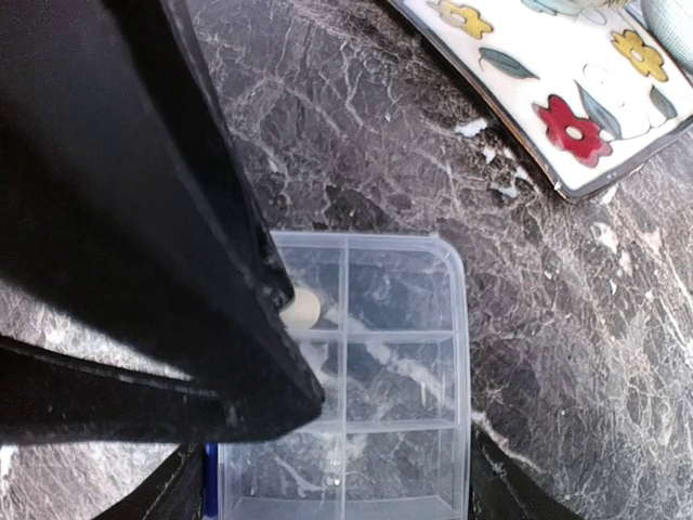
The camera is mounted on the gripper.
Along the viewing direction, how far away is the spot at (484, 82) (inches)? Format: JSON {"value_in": 4.9}
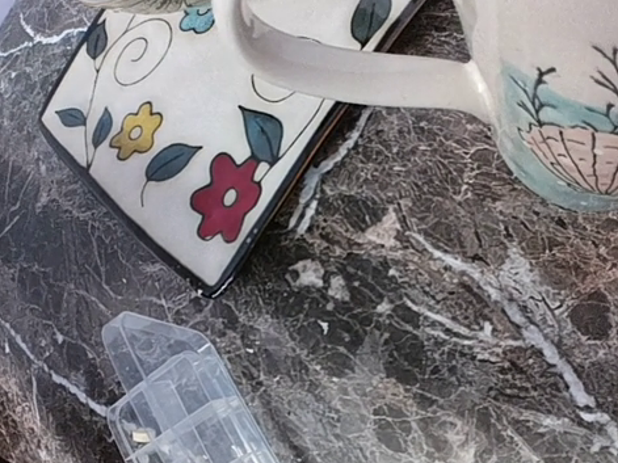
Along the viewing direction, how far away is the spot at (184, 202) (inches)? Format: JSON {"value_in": 7.9}
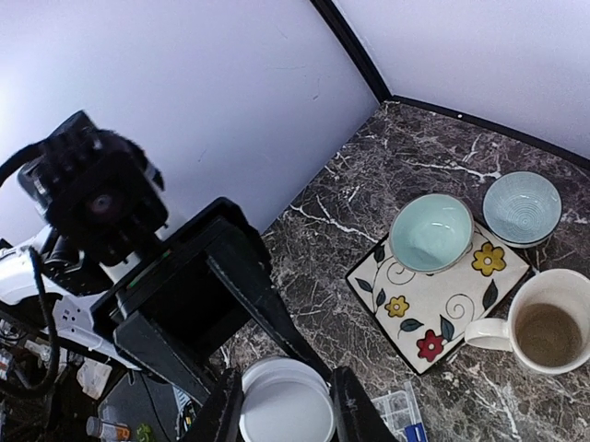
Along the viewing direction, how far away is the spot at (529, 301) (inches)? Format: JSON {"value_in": 9.5}
